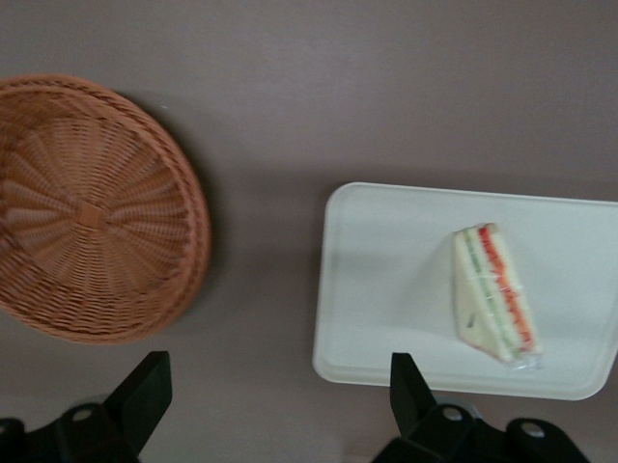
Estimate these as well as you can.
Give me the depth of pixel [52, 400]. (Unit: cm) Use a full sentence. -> The photo places pixel [52, 400] at a depth of 53.3 cm.
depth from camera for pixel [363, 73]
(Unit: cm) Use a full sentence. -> From the viewpoint of this photo, pixel [363, 73] is 38.8 cm away.
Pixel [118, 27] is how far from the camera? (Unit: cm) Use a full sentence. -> From where the picture was taken, pixel [118, 27] is about 38.2 cm away.
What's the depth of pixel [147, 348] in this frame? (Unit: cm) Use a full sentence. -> The z-distance from the camera to pixel [147, 348] is 50.0 cm.
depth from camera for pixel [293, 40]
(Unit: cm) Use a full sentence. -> The distance from the camera to pixel [293, 40] comes out to 38.1 cm.
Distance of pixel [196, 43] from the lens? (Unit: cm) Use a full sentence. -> Seen from the camera, pixel [196, 43] lies at a depth of 38.5 cm.
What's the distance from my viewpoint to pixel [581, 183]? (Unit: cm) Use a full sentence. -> In camera coordinates, pixel [581, 183] has a depth of 41.4 cm.
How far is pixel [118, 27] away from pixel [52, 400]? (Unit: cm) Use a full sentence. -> The straight-line distance between pixel [118, 27] and pixel [52, 400] is 50.6 cm.
